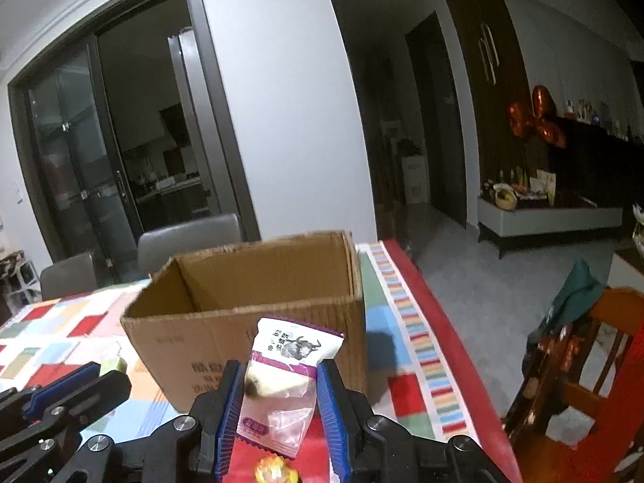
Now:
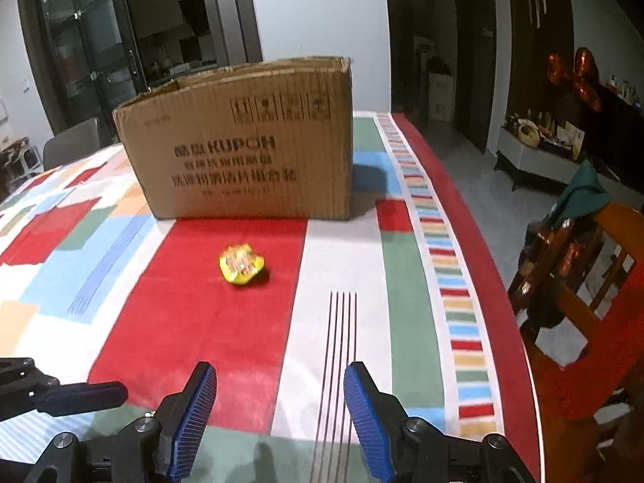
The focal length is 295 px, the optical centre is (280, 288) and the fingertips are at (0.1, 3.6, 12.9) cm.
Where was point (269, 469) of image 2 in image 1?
out of view
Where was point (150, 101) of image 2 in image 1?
[160, 320]
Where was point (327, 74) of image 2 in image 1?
[345, 305]
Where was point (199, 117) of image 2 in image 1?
[215, 342]
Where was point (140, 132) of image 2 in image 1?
[153, 347]
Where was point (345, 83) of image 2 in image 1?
[364, 308]
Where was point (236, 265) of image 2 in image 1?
[273, 481]
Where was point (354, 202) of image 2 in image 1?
[368, 386]
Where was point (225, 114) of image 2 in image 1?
[242, 341]
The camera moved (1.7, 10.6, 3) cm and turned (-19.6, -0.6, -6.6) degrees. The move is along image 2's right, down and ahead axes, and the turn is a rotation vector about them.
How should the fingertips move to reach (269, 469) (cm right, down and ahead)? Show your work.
Same point in image 1: out of view, so can't triangulate
Depth ≈ 14.5 cm
Right of the camera ≈ -0.6 cm
Down from the camera ≈ 10.3 cm
From the fingertips = (right, down, depth) - fingertips = (-0.6, 10.3, 14.5) - (0.1, 3.6, 12.9) = (-0.7, 6.7, 1.6) cm
Between the fingers? no
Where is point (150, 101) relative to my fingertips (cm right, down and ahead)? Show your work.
Same point in image 1: (160, 320)
Lens distortion: too large to triangulate
Depth ≈ 21.3 cm
Right of the camera ≈ -12.0 cm
Down from the camera ≈ -17.3 cm
From the fingertips = (right, down, depth) - fingertips = (-12.0, -17.3, 21.3) - (0.1, 3.6, 12.9) = (-12.1, -20.9, 8.4) cm
Between the fingers? no
